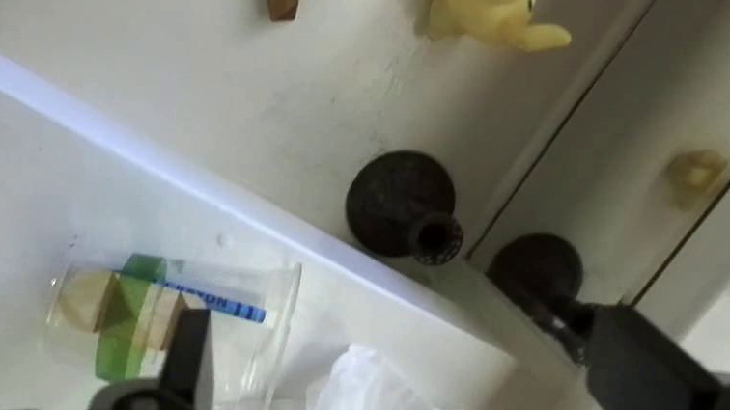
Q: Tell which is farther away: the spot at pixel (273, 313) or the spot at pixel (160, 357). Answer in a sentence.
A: Given the spot at pixel (273, 313) and the spot at pixel (160, 357), the farther one from the lens is the spot at pixel (273, 313).
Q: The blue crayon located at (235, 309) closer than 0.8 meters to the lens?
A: Yes.
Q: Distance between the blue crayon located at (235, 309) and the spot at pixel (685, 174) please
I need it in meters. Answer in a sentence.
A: The distance separating the blue crayon located at (235, 309) and the spot at pixel (685, 174) is roughly 0.469 meters.
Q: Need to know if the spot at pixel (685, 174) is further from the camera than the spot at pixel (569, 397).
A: Yes.
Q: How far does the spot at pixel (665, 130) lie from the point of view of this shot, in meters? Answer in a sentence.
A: The range from the camera to the spot at pixel (665, 130) is 0.651 meters.
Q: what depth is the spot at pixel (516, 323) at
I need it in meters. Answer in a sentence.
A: As far as I can tell, the spot at pixel (516, 323) is 0.497 meters from the camera.
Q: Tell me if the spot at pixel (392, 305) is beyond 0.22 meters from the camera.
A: Yes.
